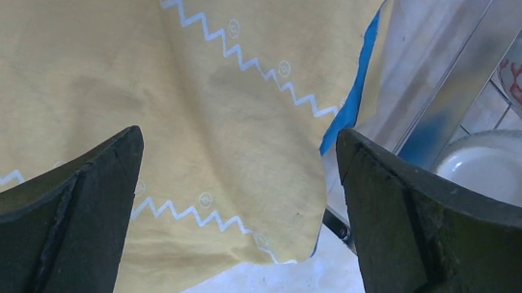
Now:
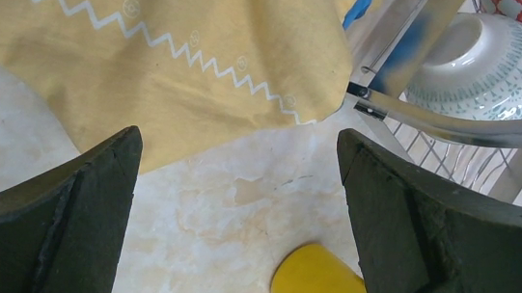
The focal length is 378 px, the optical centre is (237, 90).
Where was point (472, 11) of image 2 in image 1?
hidden
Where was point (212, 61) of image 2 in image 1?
[167, 204]
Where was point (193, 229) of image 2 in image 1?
out of view
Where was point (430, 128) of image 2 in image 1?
out of view
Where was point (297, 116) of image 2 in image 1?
[273, 255]
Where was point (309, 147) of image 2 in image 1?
[314, 273]
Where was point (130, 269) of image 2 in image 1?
out of view
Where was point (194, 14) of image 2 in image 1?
hidden
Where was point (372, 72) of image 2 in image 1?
hidden
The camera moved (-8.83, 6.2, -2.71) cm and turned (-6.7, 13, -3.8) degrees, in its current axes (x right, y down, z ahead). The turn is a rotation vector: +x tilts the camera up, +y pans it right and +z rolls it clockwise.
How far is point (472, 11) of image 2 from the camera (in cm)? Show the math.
Same point in image 1: hidden, so can't triangulate
Estimated depth ≈ 42.7 cm
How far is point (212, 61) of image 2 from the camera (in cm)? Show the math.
Same point in image 1: (167, 204)
Lens distortion: small
Without the rotation = (167, 204) rotated by (6.7, -13, 3.8) degrees = (70, 156)
Parallax in x = 70 - 212 = -142 px
Pixels from centre = 70 - 237 = -167 px
Depth = (focal length · move right - pixels from centre · move ahead) / parallax = (378 · (-8.83) - (-167) · (-2.71)) / (-142) = (-3337.74 - 452.57) / (-142) = -3790.31 / (-142) = 26.7 cm
